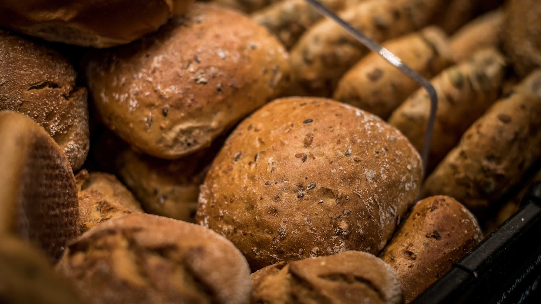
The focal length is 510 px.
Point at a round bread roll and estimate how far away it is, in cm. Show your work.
Location: (309, 181)
Edges: (200, 199), (421, 164)
Span in the image = √((421 - 200)² + (199 - 164)²) = 224 px
True span ≈ 10.0 cm
Depth = focal length · true span / span in the image = 510 · 10.0 / 224 = 22.8 cm
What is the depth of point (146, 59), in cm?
25.4
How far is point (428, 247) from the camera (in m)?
0.22
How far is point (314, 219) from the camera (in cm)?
21.9
